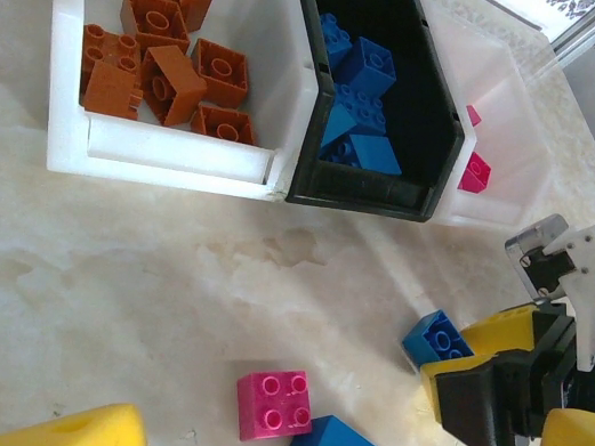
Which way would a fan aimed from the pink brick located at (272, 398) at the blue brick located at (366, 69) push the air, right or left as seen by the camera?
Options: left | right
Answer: right
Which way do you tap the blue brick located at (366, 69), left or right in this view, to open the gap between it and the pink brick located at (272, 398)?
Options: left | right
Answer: right
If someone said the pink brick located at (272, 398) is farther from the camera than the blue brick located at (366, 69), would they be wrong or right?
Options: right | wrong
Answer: wrong
